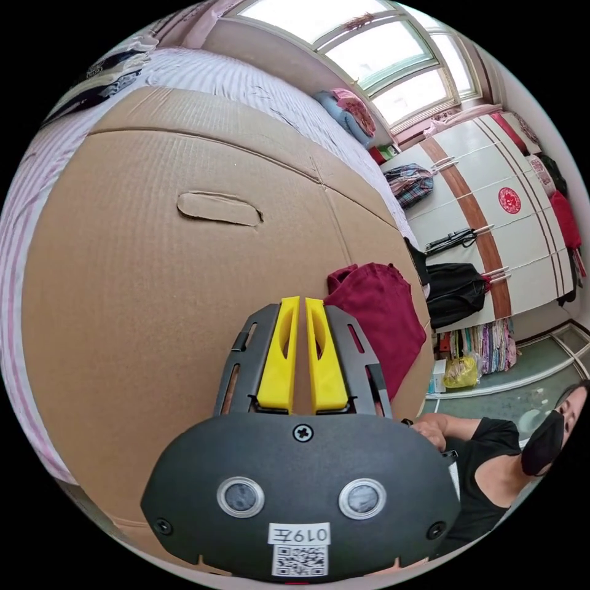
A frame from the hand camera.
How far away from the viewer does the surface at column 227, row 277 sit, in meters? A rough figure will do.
around 0.27 meters
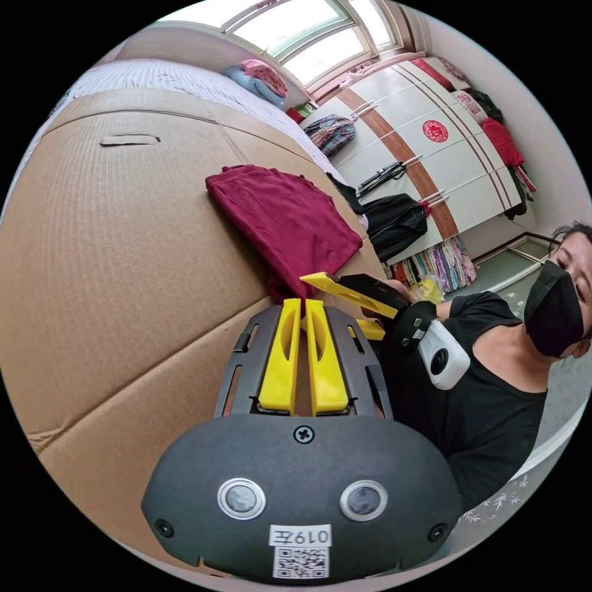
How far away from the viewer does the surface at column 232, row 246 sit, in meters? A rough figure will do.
around 0.34 meters
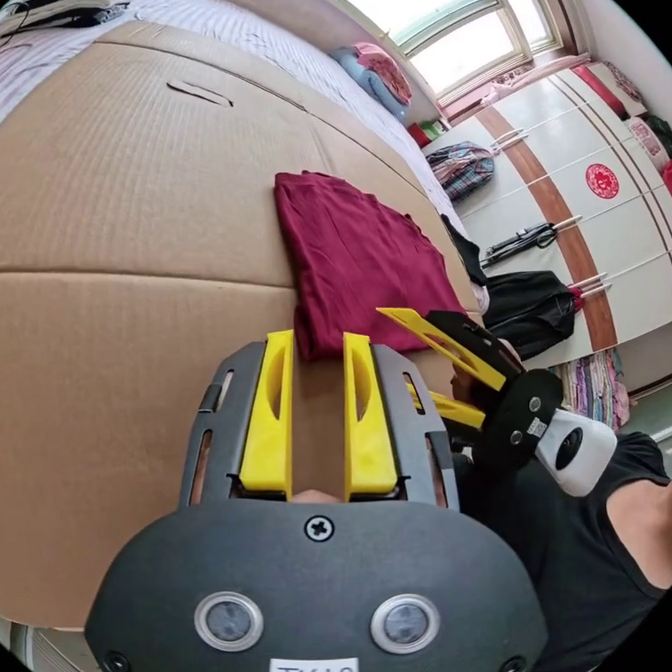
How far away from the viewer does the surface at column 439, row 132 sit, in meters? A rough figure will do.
around 3.64 meters
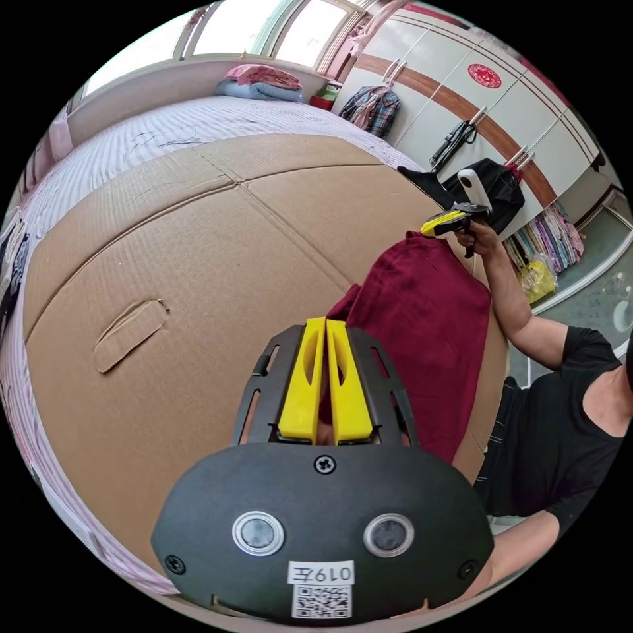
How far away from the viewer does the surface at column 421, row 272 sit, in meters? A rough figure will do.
around 0.52 meters
